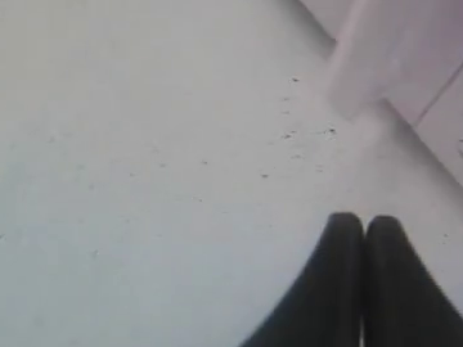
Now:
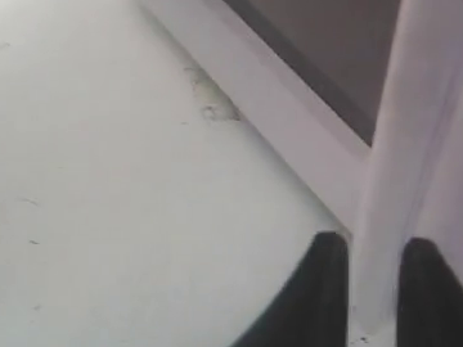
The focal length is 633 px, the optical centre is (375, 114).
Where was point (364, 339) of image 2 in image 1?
[333, 131]
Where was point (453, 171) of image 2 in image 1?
out of view
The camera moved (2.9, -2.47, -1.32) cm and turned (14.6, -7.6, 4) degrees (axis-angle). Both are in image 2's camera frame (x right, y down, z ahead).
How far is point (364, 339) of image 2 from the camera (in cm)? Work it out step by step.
Match in image 1: (333, 131)
Lens distortion: small
Without the rotation = (333, 131) rotated by (-14.6, 7.6, -4) degrees = (425, 297)
Shift in x = 425 - 364 = 61 px
Pixels from centre = 425 - 375 = 50 px
Depth = (focal length × move right - pixels from centre × move ahead) / shift = (633 × 2.9 - 50 × (-1.32)) / 61 = (1835.7 - (-66)) / 61 = 1901.7 / 61 = 31.2 cm
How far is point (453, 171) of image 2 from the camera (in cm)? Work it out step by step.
Match in image 1: out of view, so can't triangulate
Depth ≈ 21.6 cm
